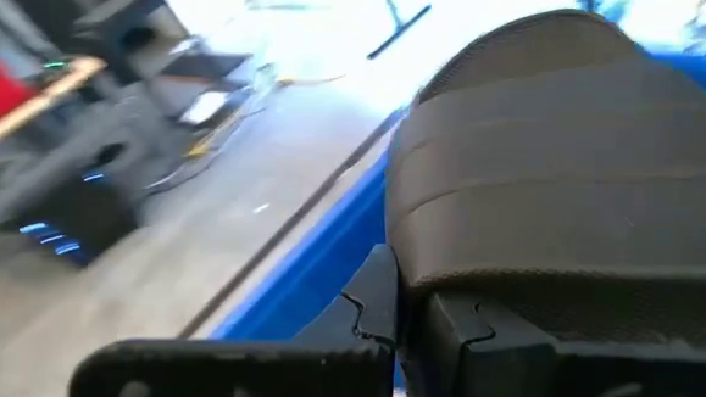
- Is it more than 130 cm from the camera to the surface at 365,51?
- Yes
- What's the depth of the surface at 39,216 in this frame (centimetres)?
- 213.8 cm
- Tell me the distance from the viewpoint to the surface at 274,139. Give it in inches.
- 99.9 in
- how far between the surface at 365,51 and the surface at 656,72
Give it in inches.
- 115.4 in
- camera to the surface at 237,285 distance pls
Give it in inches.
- 71.1 in
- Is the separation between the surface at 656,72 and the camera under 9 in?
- Yes
